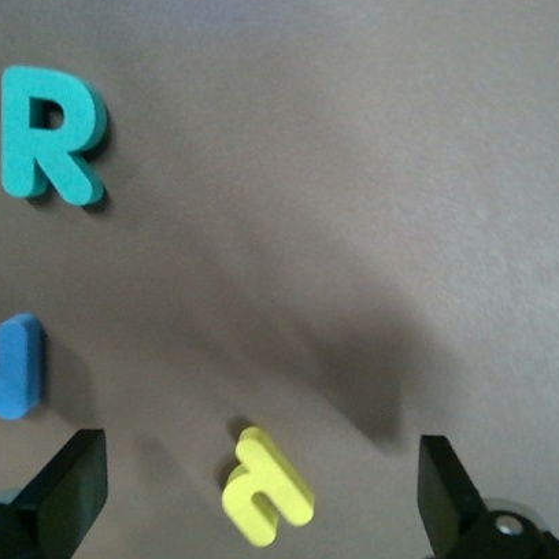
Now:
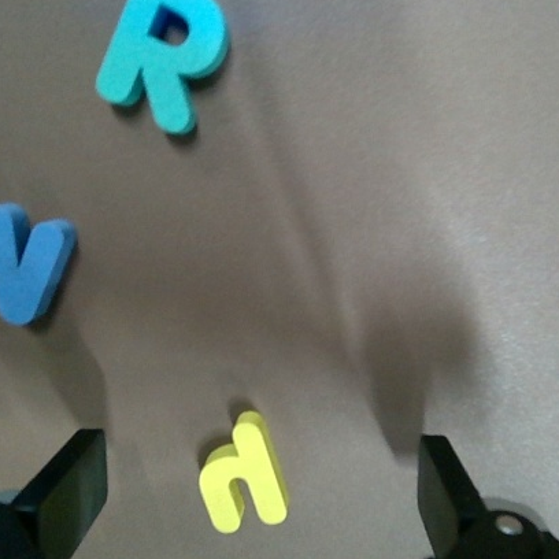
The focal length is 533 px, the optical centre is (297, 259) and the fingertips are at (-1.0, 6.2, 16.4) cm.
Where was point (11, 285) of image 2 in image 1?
out of view
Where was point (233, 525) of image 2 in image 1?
[269, 537]
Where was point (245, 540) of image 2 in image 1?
[285, 548]
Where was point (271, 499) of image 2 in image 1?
[296, 506]
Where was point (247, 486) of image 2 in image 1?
[269, 498]
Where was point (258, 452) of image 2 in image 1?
[268, 465]
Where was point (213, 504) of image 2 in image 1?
[243, 521]
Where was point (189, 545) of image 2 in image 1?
out of view
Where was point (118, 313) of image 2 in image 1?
[101, 377]
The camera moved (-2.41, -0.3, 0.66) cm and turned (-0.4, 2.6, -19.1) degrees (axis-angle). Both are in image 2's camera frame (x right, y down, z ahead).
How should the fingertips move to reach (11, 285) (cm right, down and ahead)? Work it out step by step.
Same point in image 1: out of view, so can't triangulate
Estimated depth ~ 14.4 cm
Right of the camera = (x - centre x) * depth / focal length = (11 - 297) * 14.4 / 533 = -7.7 cm
Down from the camera = (y - centre y) * depth / focal length = (285 - 259) * 14.4 / 533 = 0.7 cm
Offset = (right, down, depth) - fingertips = (-7.7, 0.7, 14.4) - (-1.0, 6.2, 16.4) = (-6.7, -5.5, -2.0) cm
Is that point where the fingertips would close? no
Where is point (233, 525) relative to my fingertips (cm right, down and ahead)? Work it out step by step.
Same point in image 1: (269, 537)
Lens distortion: small
With the camera's turn undone = (269, 537) rotated by (0.4, -2.6, 19.1) degrees = (156, 506)
Disparity in x = 156 - 233 = -77 px
Pixels from centre = 156 - 297 = -141 px
Depth = (focal length * move right - pixels from centre * move ahead) / disparity = (533 * (-2.41) - (-141) * 0.66) / (-77) = (-1284.53 - (-93.06)) / (-77) = -1191.47 / (-77) = 15.5 cm
Right of the camera = (x - centre x) * depth / focal length = (233 - 297) * 15.5 / 533 = -1.9 cm
Down from the camera = (y - centre y) * depth / focal length = (525 - 259) * 15.5 / 533 = 7.7 cm
Offset = (right, down, depth) - fingertips = (-1.9, 7.7, 15.5) - (-1.0, 6.2, 16.4) = (-0.9, 1.5, -0.9) cm
Is that point where the fingertips would close? maybe
